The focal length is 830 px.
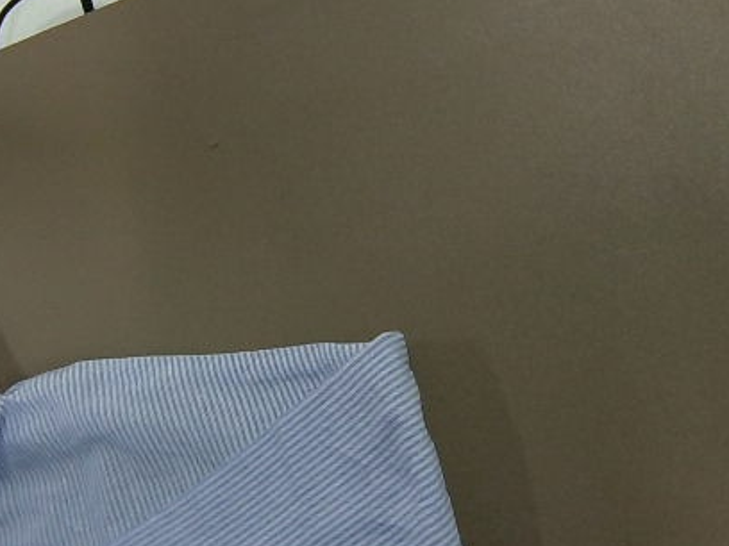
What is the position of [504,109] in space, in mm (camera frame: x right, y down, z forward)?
(51, -60, 300)

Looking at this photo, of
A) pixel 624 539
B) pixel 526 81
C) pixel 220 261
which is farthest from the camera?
pixel 220 261

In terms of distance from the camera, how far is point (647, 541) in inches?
10.36

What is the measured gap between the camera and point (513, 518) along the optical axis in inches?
10.83

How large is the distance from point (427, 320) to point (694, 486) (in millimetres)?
101

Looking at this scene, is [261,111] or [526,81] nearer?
[526,81]

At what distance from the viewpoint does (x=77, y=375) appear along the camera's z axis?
32.7 cm

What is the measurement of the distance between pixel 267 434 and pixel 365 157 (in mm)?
109

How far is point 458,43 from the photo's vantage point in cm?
30.9

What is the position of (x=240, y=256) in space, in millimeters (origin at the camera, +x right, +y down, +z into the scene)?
(-48, -7, 320)

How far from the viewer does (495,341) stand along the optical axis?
11.27 inches

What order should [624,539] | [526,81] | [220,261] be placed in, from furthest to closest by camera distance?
[220,261], [526,81], [624,539]

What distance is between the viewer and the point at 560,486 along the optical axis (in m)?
0.273

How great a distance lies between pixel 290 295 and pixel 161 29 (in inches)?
5.16

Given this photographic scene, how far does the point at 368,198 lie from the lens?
1.012 feet

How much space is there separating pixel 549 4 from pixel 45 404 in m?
0.247

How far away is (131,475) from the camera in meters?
0.314

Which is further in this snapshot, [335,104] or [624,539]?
[335,104]

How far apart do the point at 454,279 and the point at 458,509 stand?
7.9 centimetres

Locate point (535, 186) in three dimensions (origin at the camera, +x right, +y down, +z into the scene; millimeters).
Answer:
(60, -31, 292)

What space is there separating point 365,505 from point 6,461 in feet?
0.498

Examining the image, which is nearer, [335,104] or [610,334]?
[610,334]

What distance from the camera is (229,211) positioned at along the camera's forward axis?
0.324 meters
